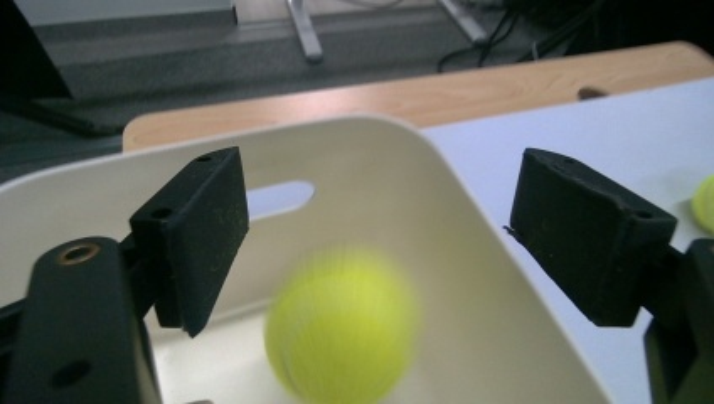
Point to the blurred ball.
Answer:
(341, 324)

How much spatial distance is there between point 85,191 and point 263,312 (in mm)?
138

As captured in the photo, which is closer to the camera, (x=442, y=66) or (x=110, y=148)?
(x=110, y=148)

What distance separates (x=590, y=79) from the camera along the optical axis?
0.49 meters

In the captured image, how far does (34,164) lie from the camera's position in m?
1.14

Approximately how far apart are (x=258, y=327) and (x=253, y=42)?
5.050ft

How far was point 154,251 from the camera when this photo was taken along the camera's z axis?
73 millimetres

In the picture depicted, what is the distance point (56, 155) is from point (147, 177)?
52.67 inches

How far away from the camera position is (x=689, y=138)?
407 mm

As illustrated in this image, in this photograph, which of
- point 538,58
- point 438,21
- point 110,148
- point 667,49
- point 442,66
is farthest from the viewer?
point 438,21

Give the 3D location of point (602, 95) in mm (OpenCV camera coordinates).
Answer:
(323, -141, 477)

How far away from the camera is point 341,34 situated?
1.65 m

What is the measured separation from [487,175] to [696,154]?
10.01 inches

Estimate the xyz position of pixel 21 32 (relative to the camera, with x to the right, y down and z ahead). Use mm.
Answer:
(-932, -471, 1012)

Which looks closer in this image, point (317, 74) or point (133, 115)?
point (133, 115)

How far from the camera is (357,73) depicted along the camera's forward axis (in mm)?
1498

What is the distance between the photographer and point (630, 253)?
0.07 meters

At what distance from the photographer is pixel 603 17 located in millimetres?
1329
